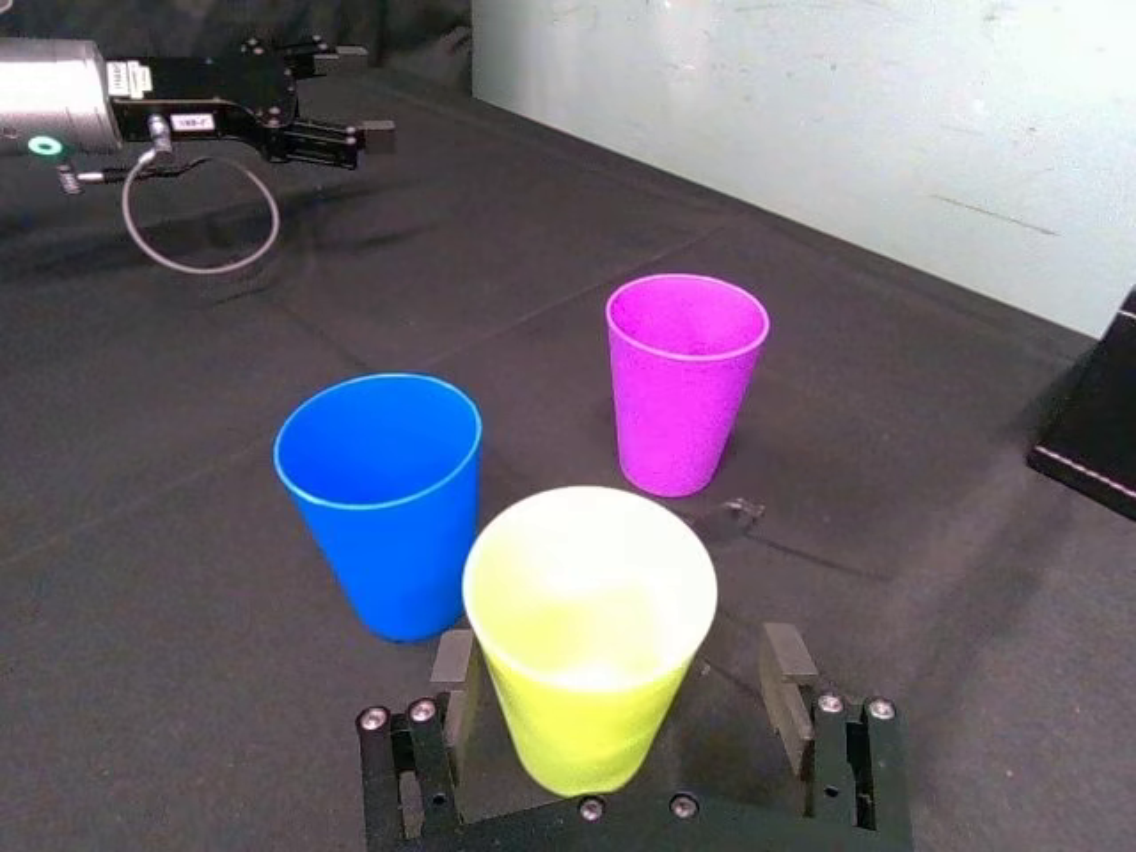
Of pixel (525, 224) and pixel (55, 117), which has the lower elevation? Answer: Pixel (525, 224)
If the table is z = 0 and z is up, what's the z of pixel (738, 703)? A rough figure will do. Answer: 0 centimetres
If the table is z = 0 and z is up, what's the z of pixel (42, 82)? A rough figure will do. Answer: 12 centimetres
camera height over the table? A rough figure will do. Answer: 23 centimetres
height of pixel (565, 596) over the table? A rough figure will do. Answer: 5 centimetres
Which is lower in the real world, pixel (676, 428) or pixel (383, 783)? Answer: Pixel (676, 428)
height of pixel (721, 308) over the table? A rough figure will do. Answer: 7 centimetres
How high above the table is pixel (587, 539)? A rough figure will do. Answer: 7 centimetres
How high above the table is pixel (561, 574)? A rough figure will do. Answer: 6 centimetres
